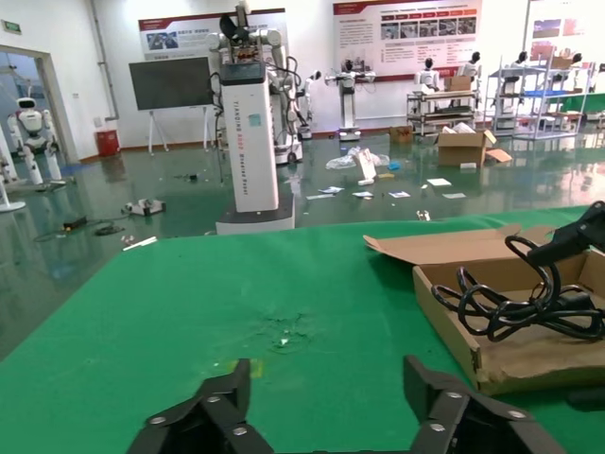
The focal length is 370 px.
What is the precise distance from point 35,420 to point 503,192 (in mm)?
3603

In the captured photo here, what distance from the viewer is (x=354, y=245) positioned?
717 millimetres

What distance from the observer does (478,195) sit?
10.788 feet

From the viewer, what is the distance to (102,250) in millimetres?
2839

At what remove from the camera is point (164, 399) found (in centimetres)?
38.8

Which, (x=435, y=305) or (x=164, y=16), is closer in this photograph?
(x=435, y=305)

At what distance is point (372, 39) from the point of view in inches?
228.80

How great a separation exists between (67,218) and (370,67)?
483.2cm

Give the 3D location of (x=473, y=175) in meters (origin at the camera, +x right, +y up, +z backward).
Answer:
(1.803, 0.517, -3.843)

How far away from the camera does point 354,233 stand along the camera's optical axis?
0.773 meters

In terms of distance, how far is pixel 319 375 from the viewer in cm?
40.4

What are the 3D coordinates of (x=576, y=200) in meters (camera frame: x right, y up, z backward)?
(2.248, 0.204, -2.985)

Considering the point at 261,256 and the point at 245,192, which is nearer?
the point at 261,256

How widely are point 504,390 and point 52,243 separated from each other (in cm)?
348.1

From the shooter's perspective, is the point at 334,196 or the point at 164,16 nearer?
the point at 334,196

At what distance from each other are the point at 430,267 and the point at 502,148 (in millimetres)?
5064

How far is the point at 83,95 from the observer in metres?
5.805
